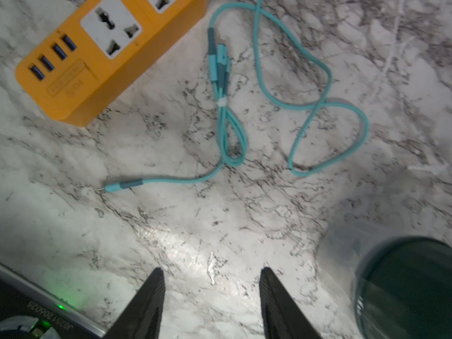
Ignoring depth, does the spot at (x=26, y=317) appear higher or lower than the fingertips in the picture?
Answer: In the picture, the spot at (x=26, y=317) appears lower than the fingertips.
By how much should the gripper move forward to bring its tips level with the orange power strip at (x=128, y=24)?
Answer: The orange power strip: 0.114 m.
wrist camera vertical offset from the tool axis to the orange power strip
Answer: Go 0.110 m up.
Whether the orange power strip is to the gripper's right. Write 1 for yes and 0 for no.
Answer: 0
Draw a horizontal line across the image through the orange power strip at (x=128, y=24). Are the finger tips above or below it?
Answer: The finger tips appear below the orange power strip at (x=128, y=24) in the image.
